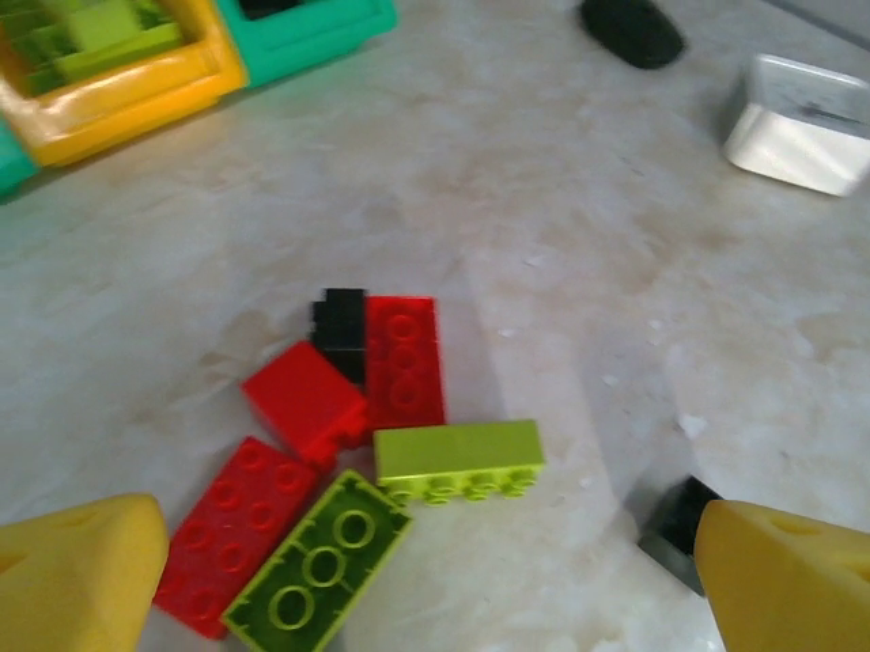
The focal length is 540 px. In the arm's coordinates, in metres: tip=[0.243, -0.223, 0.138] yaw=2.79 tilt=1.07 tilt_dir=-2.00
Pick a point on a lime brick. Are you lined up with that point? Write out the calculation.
Lime brick: pixel (460, 458)
Where the gripper would land if lowered straight down: (382, 616)
Offset right in the picture ≈ 0.024 m
Offset up in the picture ≈ 0.049 m
Picture right, in the arm's axes = (cos(yaw), sin(yaw)) = (cos(2.79), sin(2.79)) = (-0.939, 0.344)
Picture up, in the arm's axes = (-sin(yaw), cos(yaw)) = (-0.344, -0.939)
Move = offset right × picture right + offset up × picture up = 0.024 × (-0.939, 0.344) + 0.049 × (-0.344, -0.939) = (-0.039, -0.038) m
New position = tip + move = (0.243, -0.223) + (-0.039, -0.038) = (0.204, -0.261) m
Length of the move = √((-0.039)² + (-0.038)²) = 0.054 m
Lined up (within 0.02 m)? 0.054 ≥ 0.02, so no
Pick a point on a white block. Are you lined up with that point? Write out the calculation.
White block: pixel (802, 124)
Where the gripper would land if lowered straight down: (382, 616)
Offset right in the picture ≈ 0.242 m
Offset up in the picture ≈ 0.269 m
Picture right, in the arm's axes = (cos(yaw), sin(yaw)) = (cos(2.79), sin(2.79)) = (-0.939, 0.344)
Picture up, in the arm's axes = (-sin(yaw), cos(yaw)) = (-0.344, -0.939)
Move = offset right × picture right + offset up × picture up = 0.242 × (-0.939, 0.344) + 0.269 × (-0.344, -0.939) = (-0.320, -0.169) m
New position = tip + move = (0.243, -0.223) + (-0.320, -0.169) = (-0.077, -0.392) m
Length of the move = √((-0.320)² + (-0.169)²) = 0.362 m
Lined up (within 0.02 m)? 0.362 ≥ 0.02, so no
